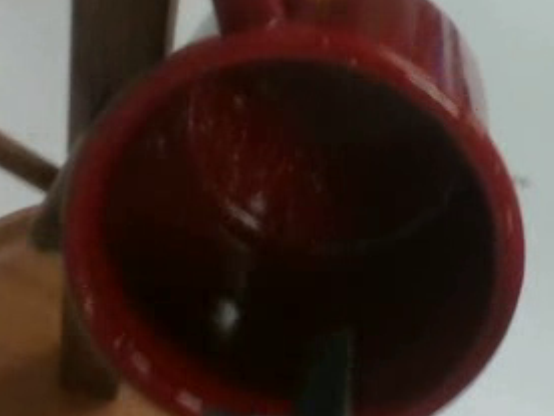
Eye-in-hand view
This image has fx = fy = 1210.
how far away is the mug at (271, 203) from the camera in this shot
around 0.341 metres
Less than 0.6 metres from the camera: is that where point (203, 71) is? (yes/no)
yes
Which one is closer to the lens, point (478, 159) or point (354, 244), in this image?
point (478, 159)
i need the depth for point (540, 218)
around 0.570 metres
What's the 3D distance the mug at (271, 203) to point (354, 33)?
around 0.100 metres
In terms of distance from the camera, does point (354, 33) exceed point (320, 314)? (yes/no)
no
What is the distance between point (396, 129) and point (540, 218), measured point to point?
around 0.267 metres
